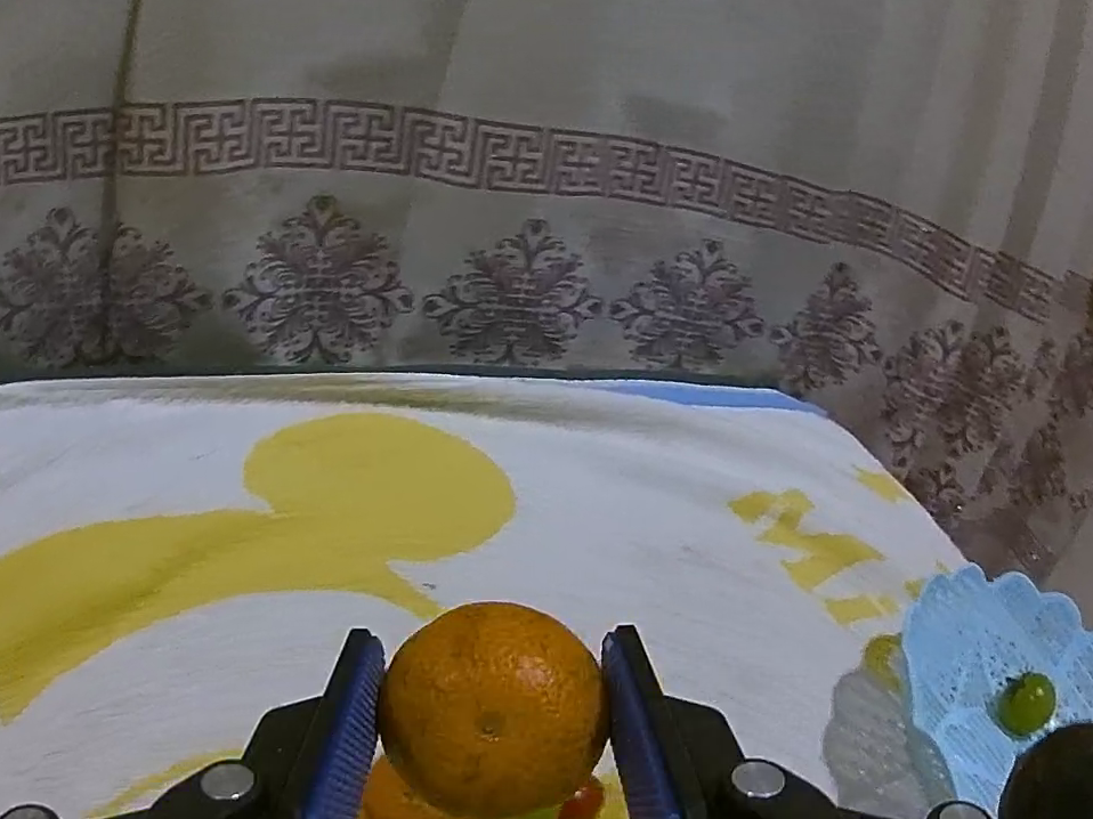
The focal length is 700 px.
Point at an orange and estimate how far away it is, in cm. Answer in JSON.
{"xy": [490, 700], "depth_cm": 10.4}
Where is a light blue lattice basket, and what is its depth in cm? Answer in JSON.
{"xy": [978, 633], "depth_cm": 31.4}
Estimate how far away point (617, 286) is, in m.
0.552
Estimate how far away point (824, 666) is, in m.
0.319
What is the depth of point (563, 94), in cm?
43.7
